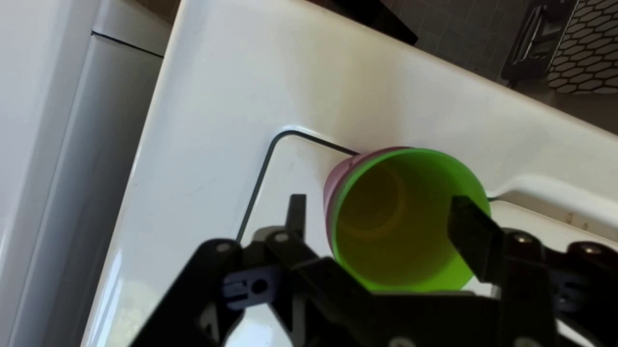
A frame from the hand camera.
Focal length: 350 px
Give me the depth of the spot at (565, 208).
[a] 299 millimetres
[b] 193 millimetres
[a] 299 millimetres
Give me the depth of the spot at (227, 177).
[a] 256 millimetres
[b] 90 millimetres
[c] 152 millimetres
[a] 256 millimetres
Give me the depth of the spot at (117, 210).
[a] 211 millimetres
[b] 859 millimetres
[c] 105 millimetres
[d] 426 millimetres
[d] 426 millimetres
